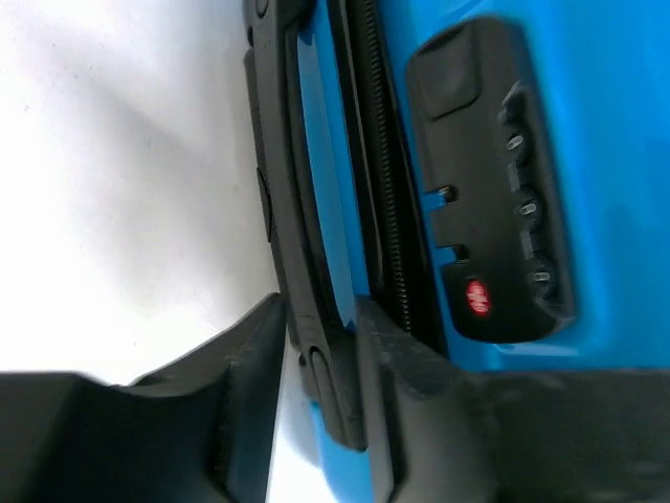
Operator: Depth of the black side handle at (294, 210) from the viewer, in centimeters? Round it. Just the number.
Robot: 16
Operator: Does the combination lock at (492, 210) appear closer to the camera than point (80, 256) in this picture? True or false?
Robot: True.
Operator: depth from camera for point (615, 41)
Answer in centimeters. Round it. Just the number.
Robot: 9
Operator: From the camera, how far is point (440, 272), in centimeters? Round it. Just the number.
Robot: 13
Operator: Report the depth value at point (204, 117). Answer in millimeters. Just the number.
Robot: 219
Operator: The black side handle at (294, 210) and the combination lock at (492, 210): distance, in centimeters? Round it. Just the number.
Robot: 8
